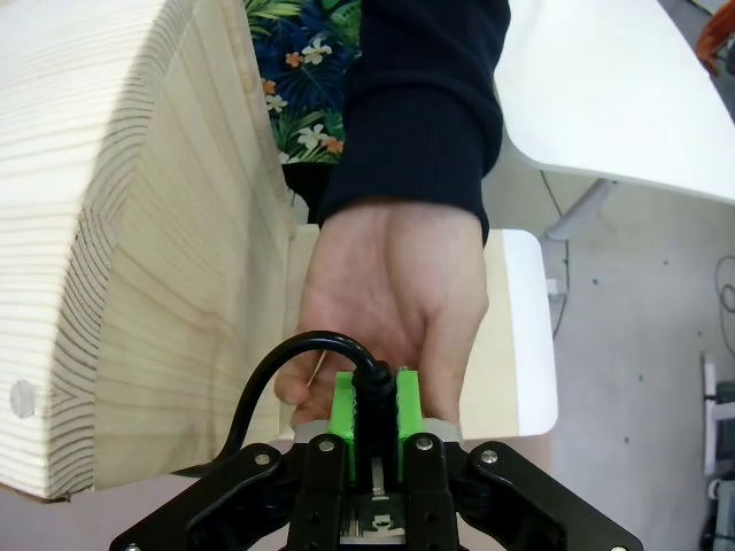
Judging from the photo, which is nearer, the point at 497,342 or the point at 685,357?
the point at 497,342

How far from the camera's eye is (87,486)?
7.3 centimetres

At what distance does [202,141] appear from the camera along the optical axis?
0.15 metres

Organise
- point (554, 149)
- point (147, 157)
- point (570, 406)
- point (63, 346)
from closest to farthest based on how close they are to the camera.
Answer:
point (63, 346) < point (147, 157) < point (554, 149) < point (570, 406)

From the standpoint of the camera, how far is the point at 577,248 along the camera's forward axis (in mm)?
1499

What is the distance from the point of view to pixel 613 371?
135.1cm

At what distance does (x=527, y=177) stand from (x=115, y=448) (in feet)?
5.72

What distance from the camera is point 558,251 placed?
1489 millimetres

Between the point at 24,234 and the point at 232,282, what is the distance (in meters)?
0.14

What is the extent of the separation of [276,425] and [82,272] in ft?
0.89

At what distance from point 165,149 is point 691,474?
6.470ft

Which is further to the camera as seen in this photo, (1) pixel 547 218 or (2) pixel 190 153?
(1) pixel 547 218

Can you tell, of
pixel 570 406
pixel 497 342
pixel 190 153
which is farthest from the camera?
pixel 570 406

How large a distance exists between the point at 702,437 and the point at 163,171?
6.555 ft

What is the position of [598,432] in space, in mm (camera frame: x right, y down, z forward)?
(834, 527, 1278)

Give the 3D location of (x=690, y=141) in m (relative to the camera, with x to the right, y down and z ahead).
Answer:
(0.591, -0.264, 0.564)

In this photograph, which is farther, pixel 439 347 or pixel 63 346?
pixel 439 347

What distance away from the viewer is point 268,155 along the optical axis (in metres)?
0.28

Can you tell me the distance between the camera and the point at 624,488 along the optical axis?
120.8cm

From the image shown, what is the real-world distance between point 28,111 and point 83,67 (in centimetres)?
2.2

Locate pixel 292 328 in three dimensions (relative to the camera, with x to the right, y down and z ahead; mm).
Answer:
(-67, 38, 364)

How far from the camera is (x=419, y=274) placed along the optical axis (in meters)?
0.19

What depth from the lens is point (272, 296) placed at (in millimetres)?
322
